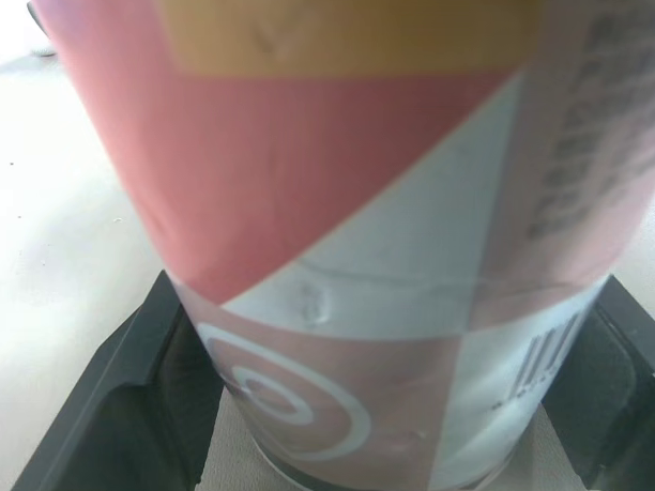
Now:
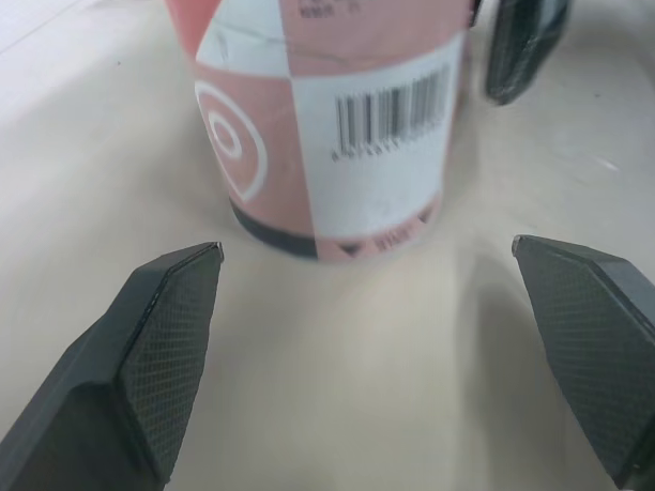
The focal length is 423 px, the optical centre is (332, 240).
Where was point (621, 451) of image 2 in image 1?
on the gripper
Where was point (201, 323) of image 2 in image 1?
on the gripper
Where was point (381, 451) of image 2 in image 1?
out of view
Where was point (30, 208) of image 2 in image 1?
out of view
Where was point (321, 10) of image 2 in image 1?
moved
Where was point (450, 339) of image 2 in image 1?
out of view
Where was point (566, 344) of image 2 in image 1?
on the gripper
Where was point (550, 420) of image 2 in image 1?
out of view
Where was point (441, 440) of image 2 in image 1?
out of view
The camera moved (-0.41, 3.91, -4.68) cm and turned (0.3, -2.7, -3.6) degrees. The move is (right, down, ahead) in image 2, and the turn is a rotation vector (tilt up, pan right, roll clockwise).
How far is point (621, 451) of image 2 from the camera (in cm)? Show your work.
Same point in image 1: it moves with the camera, so can't triangulate
Estimated depth ≈ 6.4 cm
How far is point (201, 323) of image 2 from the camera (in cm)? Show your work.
Same point in image 1: it moves with the camera, so can't triangulate
Estimated depth ≈ 8.7 cm
